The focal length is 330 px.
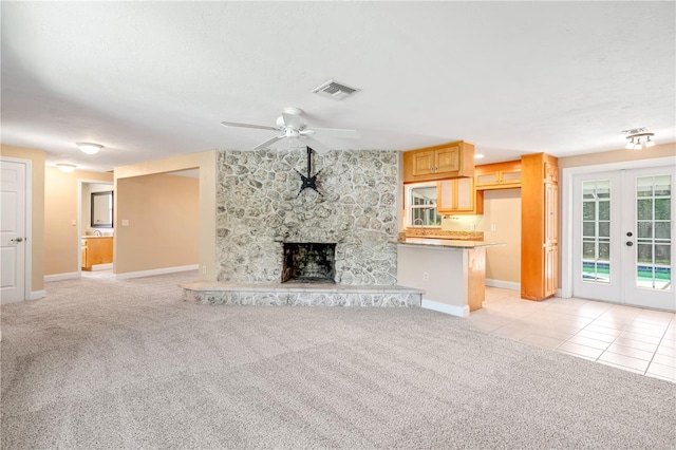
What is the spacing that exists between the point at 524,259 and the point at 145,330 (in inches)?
217

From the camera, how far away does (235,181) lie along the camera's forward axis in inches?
209

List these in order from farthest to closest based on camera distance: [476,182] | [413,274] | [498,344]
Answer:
[476,182] > [413,274] > [498,344]

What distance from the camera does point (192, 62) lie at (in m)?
2.31

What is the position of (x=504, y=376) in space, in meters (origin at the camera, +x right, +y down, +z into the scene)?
(1.37, 1.25, 2.68)

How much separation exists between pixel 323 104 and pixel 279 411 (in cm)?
253

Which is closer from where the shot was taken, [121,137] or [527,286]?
[121,137]

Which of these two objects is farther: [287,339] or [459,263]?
[459,263]

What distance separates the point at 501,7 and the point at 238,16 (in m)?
1.40

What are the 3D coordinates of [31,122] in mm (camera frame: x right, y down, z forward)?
(-3512, -1179, 3729)

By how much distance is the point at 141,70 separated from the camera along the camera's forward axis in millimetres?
2420

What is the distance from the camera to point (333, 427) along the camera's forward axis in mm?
2006

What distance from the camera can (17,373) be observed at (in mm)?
2676

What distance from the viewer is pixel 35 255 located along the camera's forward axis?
17.3 feet

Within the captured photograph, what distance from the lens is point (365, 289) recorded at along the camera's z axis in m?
4.83

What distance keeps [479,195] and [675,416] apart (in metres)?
4.66

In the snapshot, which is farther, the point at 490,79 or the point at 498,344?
the point at 498,344

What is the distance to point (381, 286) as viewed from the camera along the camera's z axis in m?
5.02

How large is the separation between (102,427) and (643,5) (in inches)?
152

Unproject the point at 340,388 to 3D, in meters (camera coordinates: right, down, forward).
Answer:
(0.02, 1.23, 2.46)

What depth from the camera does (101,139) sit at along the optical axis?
4.54m

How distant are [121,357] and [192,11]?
2940 mm

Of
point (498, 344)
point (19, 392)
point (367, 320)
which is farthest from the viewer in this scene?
point (367, 320)
